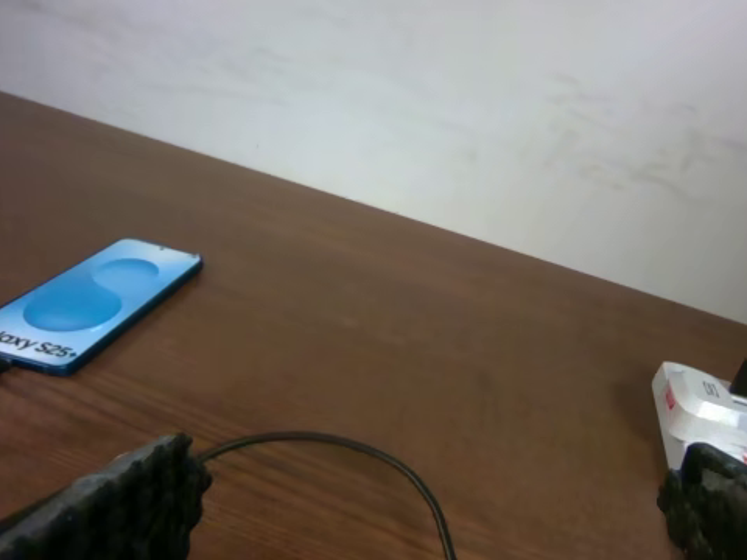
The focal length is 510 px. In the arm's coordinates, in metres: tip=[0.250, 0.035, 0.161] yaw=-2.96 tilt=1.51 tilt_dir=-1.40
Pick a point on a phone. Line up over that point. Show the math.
Phone: at (59, 324)
Where the gripper would land: below the picture
Offset right in the picture ≈ -0.221 m
Offset up in the picture ≈ 0.205 m
Picture right, in the arm's axes = (cos(yaw), sin(yaw)) = (cos(-2.96), sin(-2.96)) = (-0.984, -0.181)
Picture up, in the arm's axes = (-sin(yaw), cos(yaw)) = (0.181, -0.984)
Move = offset right × picture right + offset up × picture up = -0.221 × (-0.984, -0.181) + 0.205 × (0.181, -0.984) = (0.255, -0.162) m
Goal = tip + move = (0.250, 0.035) + (0.255, -0.162) = (0.505, -0.127) m
Distance to move = √(0.255² + (-0.162)²) = 0.302 m
Lined up before moving (within 0.02 m)? 0.302 ≥ 0.02, so no
